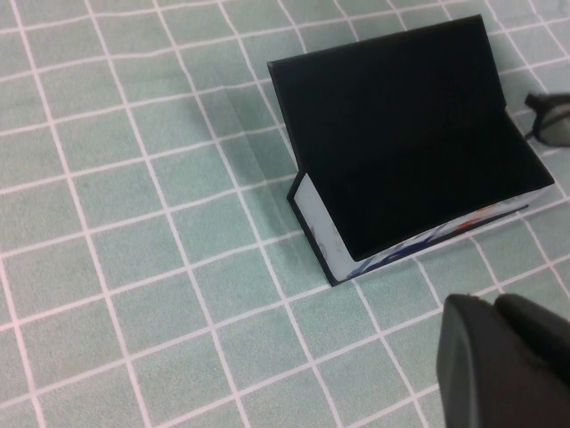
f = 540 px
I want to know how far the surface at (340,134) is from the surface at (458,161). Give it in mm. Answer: 83
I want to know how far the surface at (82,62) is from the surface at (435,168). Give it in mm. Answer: 245
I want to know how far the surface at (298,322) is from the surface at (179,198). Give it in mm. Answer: 107
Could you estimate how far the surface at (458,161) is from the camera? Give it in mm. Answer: 354
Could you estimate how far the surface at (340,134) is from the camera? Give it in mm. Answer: 333
